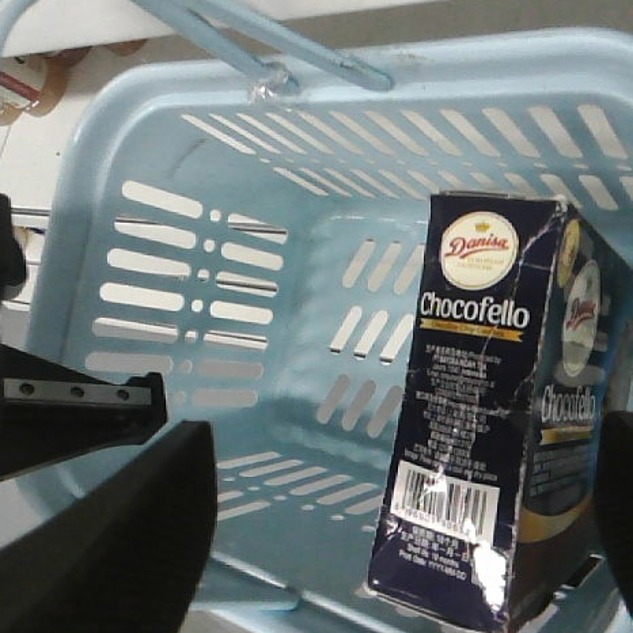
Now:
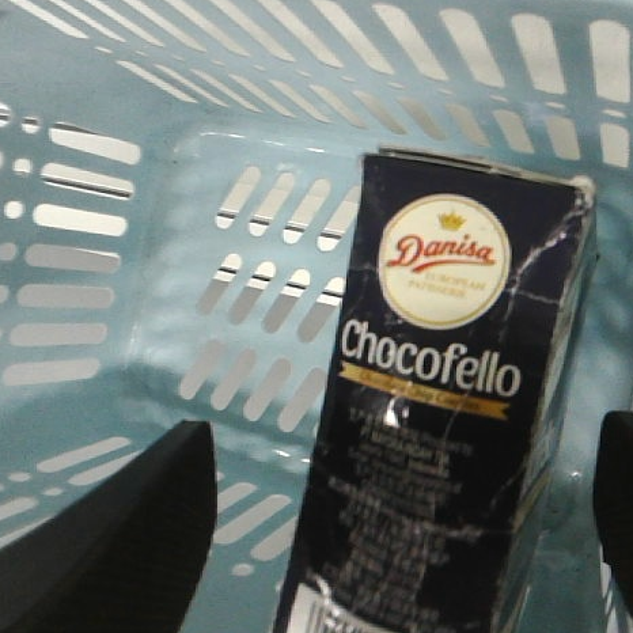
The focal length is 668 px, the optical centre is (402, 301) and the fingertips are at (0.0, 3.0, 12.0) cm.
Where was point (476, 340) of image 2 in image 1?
[499, 294]
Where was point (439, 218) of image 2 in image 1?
[475, 225]
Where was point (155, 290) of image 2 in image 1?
[297, 338]
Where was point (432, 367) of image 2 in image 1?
[473, 312]
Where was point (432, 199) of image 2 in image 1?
[471, 215]
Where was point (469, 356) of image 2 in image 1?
[495, 303]
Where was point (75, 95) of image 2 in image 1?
[244, 194]
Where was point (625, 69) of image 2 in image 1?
[614, 136]
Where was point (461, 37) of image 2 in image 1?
[501, 126]
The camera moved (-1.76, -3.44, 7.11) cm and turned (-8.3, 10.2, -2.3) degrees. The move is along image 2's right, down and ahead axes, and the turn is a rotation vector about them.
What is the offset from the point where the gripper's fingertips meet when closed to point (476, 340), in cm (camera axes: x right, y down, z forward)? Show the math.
In image 1: (499, 294)
Lens distortion: small
With the camera's turn undone = (499, 294) rotated by (8.3, -10.2, 2.3) degrees = (382, 198)
Shift in y = 198 - 340 = -142 px
Pixels from centre = 198 - 301 = -103 px
Depth = (focal length · move down - pixels from centre · move ahead) / shift = (668 · (-3.44) - (-103) · 7.11) / (-142) = (-2297.92 - (-732.33)) / (-142) = -1565.59 / (-142) = 11.0 cm
Right of the camera = (x - centre x) · depth / focal length = (476 - 402) · 11.0 / 668 = 1.2 cm
Down from the camera = (y - centre y) · depth / focal length = (340 - 301) · 11.0 / 668 = 0.6 cm
Offset = (right, down, depth) - fingertips = (1.2, 0.6, 11.0) - (0.0, 3.0, 12.0) = (1.2, -2.4, -1.0) cm
Would the fingertips close on that exact spot? no
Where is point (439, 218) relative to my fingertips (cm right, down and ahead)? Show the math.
In image 1: (475, 225)
Lens distortion: small
With the camera's turn undone = (475, 225) rotated by (8.3, -10.2, 2.3) degrees = (361, 126)
Shift in y = 126 - 218 = -92 px
Pixels from centre = 126 - 301 = -175 px
Depth = (focal length · move down - pixels from centre · move ahead) / shift = (668 · (-3.44) - (-175) · 7.11) / (-92) = (-2297.92 - (-1244.25)) / (-92) = -1053.67 / (-92) = 11.5 cm
Right of the camera = (x - centre x) · depth / focal length = (439 - 402) · 11.5 / 668 = 0.6 cm
Down from the camera = (y - centre y) · depth / focal length = (218 - 301) · 11.5 / 668 = -1.4 cm
Offset = (right, down, depth) - fingertips = (0.6, -1.4, 11.5) - (0.0, 3.0, 12.0) = (0.6, -4.4, -0.5) cm
Would the fingertips close on that exact spot? no
